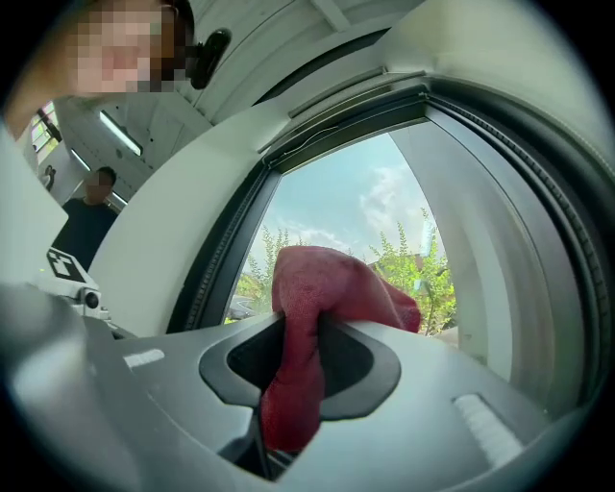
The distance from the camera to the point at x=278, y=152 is 0.562 m.
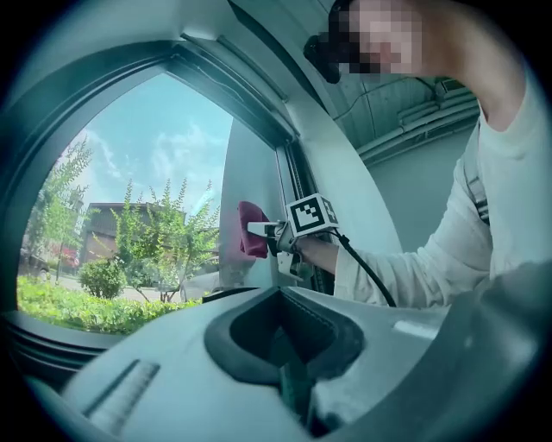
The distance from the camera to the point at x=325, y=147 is 0.576 m.
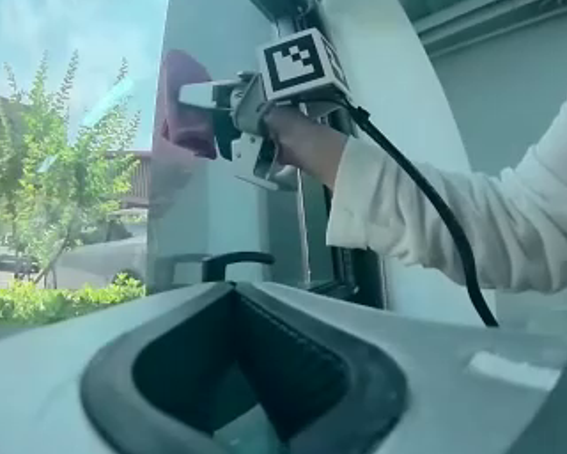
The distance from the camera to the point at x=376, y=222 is 0.270 m.
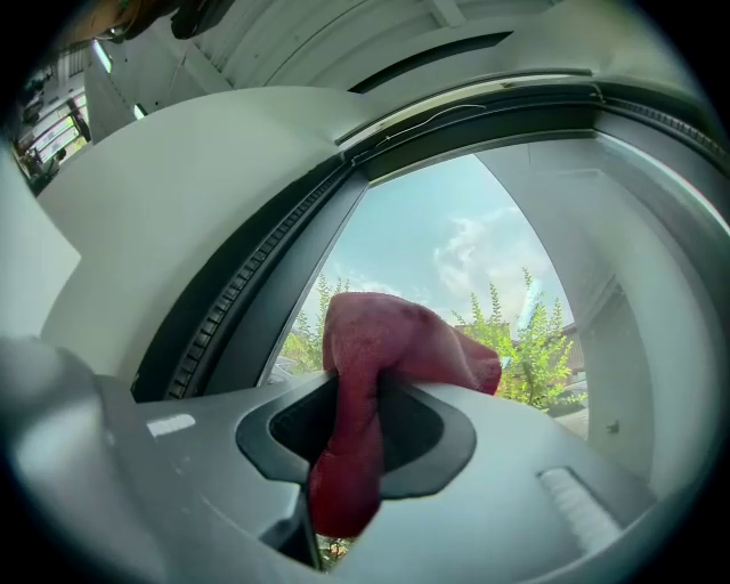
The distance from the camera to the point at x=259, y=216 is 0.233 m.
